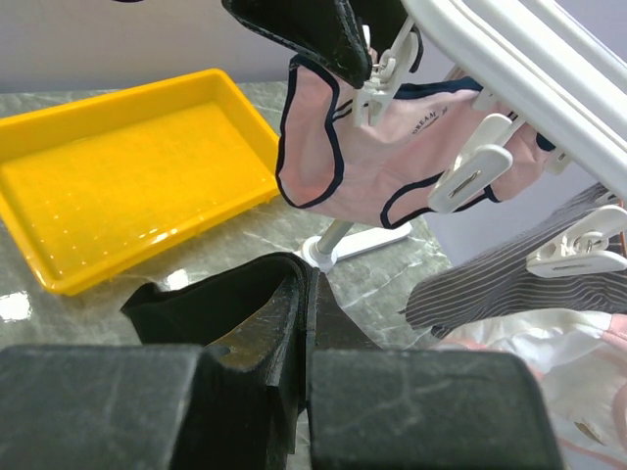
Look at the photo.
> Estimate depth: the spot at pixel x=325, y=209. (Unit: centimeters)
roughly 40.4 cm
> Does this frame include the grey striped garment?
yes
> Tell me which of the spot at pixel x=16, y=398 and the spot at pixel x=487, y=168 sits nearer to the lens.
the spot at pixel x=16, y=398
